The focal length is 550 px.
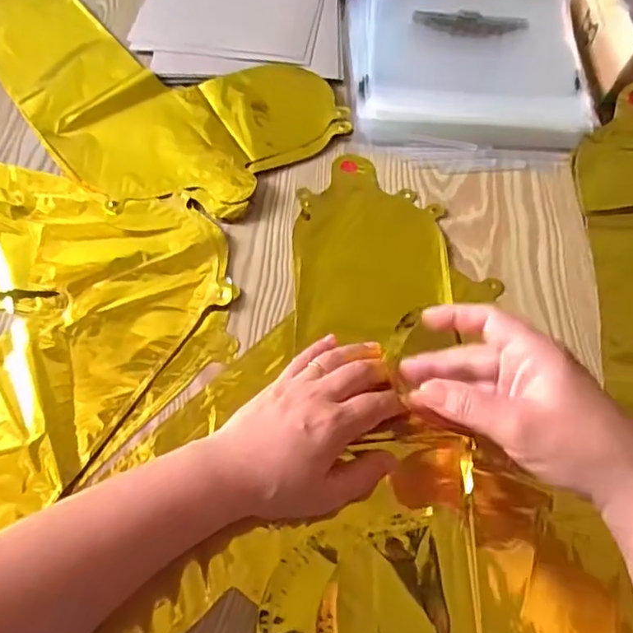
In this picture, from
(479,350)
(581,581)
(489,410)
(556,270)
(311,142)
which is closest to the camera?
(489,410)

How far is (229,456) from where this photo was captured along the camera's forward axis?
0.33 metres

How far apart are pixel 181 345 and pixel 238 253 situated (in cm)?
9.4

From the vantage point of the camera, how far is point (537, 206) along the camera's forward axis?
49.6 centimetres

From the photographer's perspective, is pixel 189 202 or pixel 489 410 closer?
pixel 489 410

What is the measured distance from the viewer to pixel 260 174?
0.49m

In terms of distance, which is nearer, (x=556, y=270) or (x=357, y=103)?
(x=556, y=270)

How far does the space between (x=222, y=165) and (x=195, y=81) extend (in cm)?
13.0

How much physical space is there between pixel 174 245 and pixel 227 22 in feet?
1.01

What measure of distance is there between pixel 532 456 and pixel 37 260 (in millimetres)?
388

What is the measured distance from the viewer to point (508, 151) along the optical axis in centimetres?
52.8

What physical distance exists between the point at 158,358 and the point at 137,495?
0.13 meters

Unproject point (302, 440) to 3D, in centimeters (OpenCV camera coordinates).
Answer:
(-0.9, 7.5, 33.6)

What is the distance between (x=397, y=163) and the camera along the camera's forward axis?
1.682ft

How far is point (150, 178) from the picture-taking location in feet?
1.59

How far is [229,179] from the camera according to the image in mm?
483

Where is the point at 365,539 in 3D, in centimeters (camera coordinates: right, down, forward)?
(3.0, 14.2, 35.7)

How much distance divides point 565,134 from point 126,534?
0.50 meters

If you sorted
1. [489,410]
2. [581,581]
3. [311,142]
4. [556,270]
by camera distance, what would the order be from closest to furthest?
[489,410] < [581,581] < [556,270] < [311,142]

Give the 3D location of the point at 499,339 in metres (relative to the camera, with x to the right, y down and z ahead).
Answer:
(0.106, 0.013, 0.326)

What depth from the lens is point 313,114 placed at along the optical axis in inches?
20.90

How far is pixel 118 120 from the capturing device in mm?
522

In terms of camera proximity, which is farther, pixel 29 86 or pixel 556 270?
pixel 29 86
